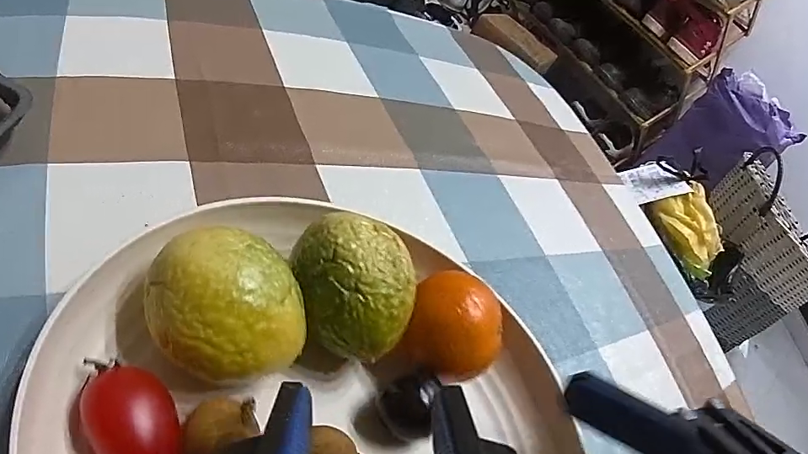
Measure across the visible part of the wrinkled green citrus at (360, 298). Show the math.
Actual size: about 5.2 cm
Endpoints: (337, 212), (377, 360)
Size in the image = sqrt((377 - 337)^2 + (360 - 212)^2) = 153 px
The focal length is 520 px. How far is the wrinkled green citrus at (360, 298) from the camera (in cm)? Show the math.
Distance from the camera = focal length * actual size / size in the image = 520 * 5.2 / 153 = 17.7 cm
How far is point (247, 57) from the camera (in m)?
0.290
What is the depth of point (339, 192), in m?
0.254
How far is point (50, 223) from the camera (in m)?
0.174
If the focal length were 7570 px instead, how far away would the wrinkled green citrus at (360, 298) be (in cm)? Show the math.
Distance from the camera = focal length * actual size / size in the image = 7570 * 5.2 / 153 = 257.3 cm
